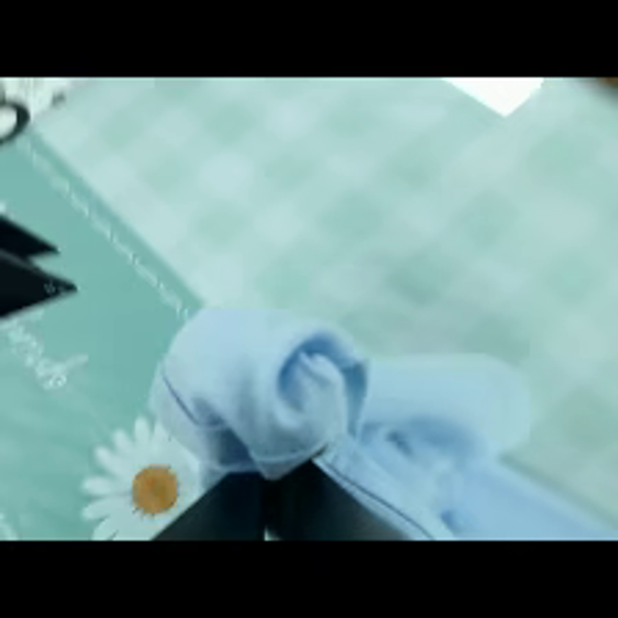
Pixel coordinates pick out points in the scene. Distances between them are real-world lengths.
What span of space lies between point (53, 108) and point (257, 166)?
243mm

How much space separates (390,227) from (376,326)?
0.090 meters

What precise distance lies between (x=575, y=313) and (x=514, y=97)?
0.200 meters

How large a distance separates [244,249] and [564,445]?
0.296 m

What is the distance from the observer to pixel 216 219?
22.49 inches

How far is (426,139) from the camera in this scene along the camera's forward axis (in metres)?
0.545

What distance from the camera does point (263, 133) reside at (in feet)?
1.925

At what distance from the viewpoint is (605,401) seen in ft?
1.452

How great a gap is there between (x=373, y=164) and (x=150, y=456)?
31.3 centimetres

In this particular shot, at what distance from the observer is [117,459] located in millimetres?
515

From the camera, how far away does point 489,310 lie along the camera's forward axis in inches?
18.99

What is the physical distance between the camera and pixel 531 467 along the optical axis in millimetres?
442

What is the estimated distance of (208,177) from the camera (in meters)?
0.587

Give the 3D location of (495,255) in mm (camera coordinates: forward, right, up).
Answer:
(498, 178, 69)

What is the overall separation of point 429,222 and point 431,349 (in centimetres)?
11.0

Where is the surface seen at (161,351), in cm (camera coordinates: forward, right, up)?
(53.8, -9.1, -0.7)

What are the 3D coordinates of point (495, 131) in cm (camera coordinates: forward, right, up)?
(53.1, 19.0, 17.8)

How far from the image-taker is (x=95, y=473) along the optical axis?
516 mm
